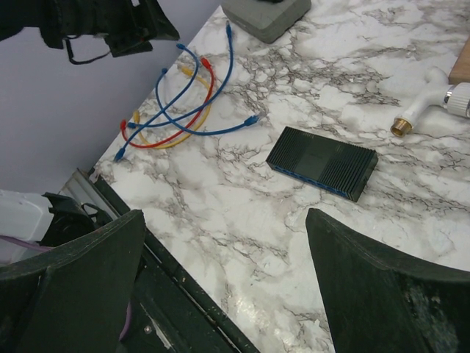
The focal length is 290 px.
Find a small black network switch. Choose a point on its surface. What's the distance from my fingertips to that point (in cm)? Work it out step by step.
Where the fingertips would meet: at (225, 216), depth: about 14.9 cm
Small black network switch: at (338, 167), depth: about 37.7 cm
Forward = object depth - fingertip depth = 37.7 - 14.9 = 22.8 cm
Right of the fingertips: about 13.9 cm
Down from the fingertips: about -3.4 cm
Straight-line distance = sqrt(forward^2 + right^2 + down^2) = sqrt(22.8^2 + 13.9^2 + (-3.4)^2) = 26.9 cm
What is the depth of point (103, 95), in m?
0.699
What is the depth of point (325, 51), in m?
0.509
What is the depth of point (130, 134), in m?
0.689
